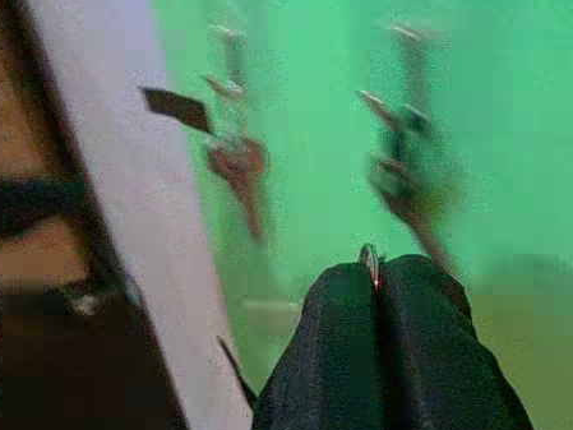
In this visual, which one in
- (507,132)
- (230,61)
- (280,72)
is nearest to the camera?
(507,132)

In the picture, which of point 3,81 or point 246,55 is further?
point 3,81

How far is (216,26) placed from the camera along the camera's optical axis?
211mm

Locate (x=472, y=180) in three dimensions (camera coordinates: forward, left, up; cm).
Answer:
(11.8, -4.4, 0.8)

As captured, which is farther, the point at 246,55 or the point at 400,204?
the point at 246,55

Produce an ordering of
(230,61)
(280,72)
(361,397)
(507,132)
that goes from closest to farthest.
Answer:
(361,397), (507,132), (280,72), (230,61)

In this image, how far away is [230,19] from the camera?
199 mm

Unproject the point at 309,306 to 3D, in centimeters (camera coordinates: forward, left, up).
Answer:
(8.1, -0.4, -1.4)

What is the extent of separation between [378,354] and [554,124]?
59 millimetres

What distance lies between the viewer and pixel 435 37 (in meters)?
0.115

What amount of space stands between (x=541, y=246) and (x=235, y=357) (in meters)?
0.320

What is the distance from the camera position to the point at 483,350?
7.0 cm

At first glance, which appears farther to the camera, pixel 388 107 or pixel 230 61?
pixel 230 61

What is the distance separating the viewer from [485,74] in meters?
0.107

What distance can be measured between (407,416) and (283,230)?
165mm

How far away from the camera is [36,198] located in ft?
0.711

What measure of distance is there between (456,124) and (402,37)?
0.083 feet

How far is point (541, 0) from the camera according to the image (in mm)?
91

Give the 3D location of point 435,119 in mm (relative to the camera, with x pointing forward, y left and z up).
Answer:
(122, -36, 23)

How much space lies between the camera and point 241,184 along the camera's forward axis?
246 mm

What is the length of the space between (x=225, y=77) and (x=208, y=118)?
3.6cm

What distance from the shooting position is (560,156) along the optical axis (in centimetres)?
9.7

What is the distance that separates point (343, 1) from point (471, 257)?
7.5 cm
